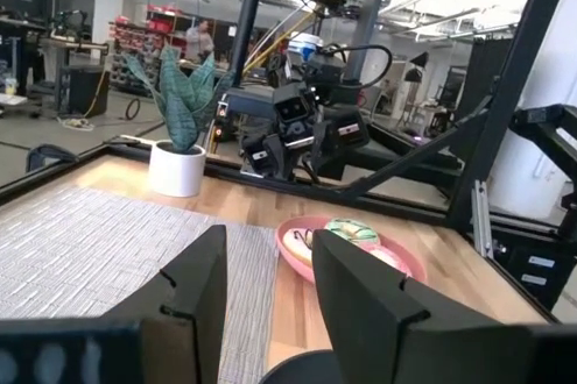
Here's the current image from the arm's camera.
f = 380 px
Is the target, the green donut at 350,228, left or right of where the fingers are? right
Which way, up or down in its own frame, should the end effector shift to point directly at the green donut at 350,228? down
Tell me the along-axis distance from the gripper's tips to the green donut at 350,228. ~369 mm
